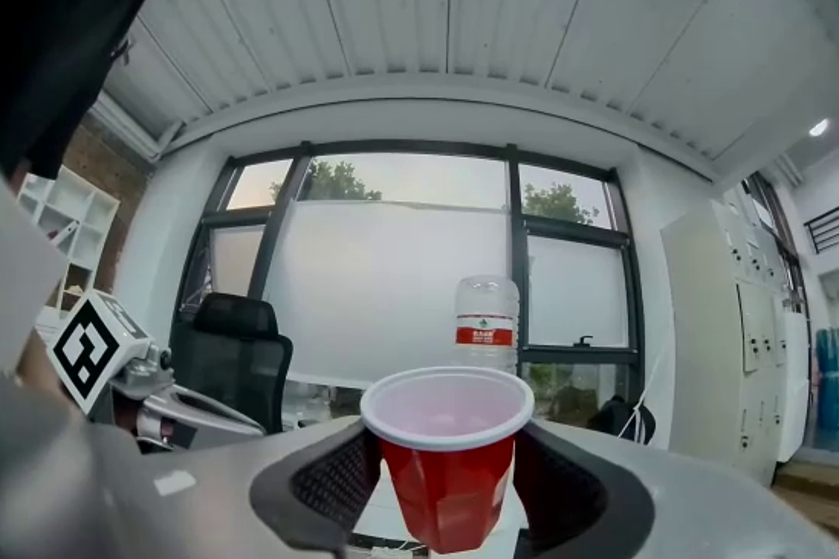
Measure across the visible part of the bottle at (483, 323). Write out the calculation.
Physical size ~ 20.2 cm
Opposite edges: (458, 323), (517, 325)
Size in the image = sqrt((517 - 458)**2 + (325 - 323)**2) = 59 px
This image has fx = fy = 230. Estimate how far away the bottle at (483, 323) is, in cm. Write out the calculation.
Depth = focal length * physical size / size in the image = 230 * 20.2 / 59 = 78.7 cm
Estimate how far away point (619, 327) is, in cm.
132.3
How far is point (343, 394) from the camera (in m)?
1.284
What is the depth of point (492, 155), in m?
1.502
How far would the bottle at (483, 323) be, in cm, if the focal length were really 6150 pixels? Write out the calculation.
Depth = focal length * physical size / size in the image = 6150 * 20.2 / 59 = 2105.6 cm
